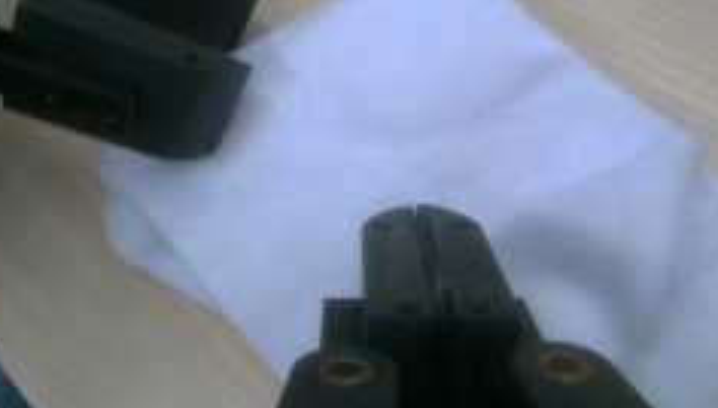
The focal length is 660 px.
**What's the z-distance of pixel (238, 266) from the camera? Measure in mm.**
127

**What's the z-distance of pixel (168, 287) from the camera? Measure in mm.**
161

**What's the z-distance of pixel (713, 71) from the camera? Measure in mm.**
125

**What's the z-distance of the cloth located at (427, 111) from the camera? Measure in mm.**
116

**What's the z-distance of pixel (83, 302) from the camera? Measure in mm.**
170

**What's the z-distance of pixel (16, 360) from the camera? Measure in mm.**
175

